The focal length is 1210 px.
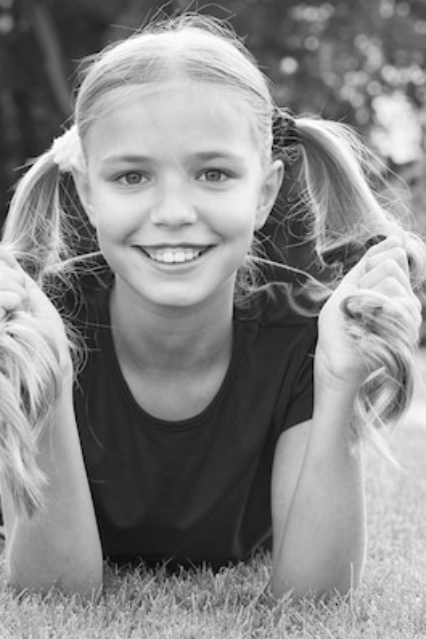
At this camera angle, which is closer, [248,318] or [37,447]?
[37,447]

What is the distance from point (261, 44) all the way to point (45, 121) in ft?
22.6

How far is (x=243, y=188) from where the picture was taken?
2.72m

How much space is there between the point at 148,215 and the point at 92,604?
0.89 metres

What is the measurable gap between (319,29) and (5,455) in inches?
697

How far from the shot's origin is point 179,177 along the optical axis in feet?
8.70

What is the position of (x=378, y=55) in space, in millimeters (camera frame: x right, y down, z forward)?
(2938, -4685, 21756)

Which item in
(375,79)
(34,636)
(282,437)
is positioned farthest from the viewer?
(375,79)

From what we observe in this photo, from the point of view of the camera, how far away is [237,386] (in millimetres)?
3062

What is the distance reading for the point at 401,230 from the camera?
294 cm

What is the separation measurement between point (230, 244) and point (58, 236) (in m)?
0.58

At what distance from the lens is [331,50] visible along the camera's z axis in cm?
1950

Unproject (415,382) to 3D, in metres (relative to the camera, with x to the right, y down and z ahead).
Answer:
(0.44, 0.14, 2.61)

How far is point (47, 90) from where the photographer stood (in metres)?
24.1

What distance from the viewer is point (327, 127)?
3182mm

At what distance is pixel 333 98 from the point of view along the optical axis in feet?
69.0

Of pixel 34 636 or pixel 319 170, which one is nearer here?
pixel 34 636

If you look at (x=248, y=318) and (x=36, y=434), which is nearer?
(x=36, y=434)

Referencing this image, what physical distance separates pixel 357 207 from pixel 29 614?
1.30 meters

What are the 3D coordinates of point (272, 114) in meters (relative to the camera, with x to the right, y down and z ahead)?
(0.14, -0.50, 2.98)

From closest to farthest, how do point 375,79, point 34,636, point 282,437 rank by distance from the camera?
point 34,636 → point 282,437 → point 375,79

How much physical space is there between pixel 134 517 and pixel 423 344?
40.9 feet

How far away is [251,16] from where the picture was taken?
61.1 ft
